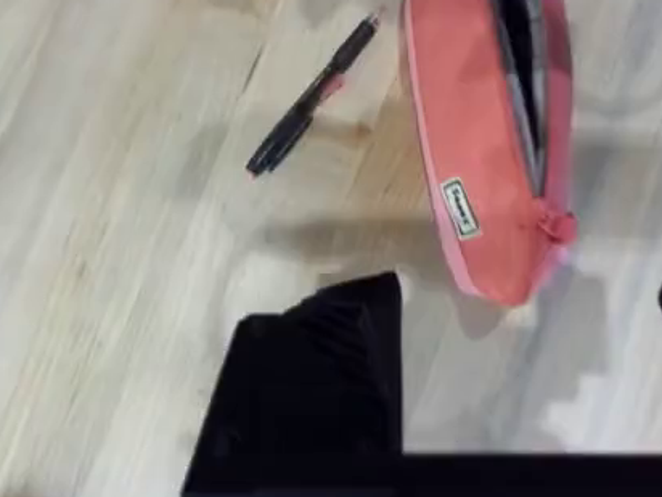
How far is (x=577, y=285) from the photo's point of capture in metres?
0.37

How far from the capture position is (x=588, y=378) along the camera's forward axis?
36.9 centimetres

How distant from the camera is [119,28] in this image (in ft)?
1.36

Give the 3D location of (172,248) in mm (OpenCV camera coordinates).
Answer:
(-103, 0, 401)

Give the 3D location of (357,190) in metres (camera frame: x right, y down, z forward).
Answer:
(0.018, -0.039, 0.392)

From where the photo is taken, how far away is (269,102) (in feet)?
1.32

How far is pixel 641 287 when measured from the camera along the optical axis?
0.37m

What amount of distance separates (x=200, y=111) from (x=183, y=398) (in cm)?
18.9

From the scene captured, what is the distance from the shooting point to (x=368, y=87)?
0.40m

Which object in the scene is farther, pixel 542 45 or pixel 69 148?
pixel 69 148

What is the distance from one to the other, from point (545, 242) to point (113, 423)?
296 millimetres

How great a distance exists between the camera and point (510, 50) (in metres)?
0.29

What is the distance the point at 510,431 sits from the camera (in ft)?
1.22

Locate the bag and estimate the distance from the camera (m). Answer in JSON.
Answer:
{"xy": [460, 209], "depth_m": 0.331}

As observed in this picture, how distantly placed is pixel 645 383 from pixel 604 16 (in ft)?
0.82

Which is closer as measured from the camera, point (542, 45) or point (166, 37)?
point (542, 45)

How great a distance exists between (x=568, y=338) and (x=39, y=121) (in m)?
0.38

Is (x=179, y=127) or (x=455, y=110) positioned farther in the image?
(x=179, y=127)
